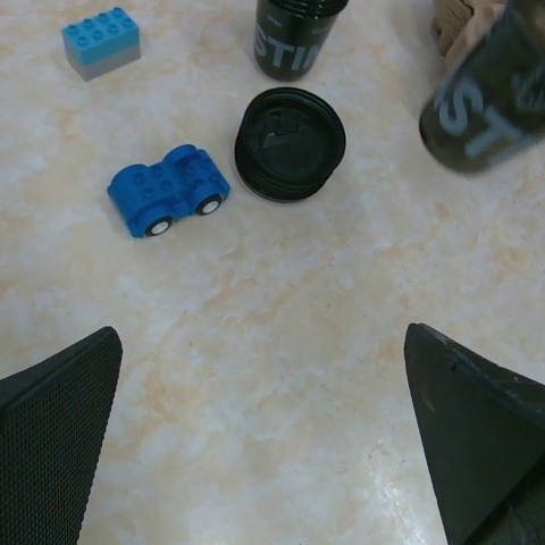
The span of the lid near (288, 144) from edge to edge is 9 cm.
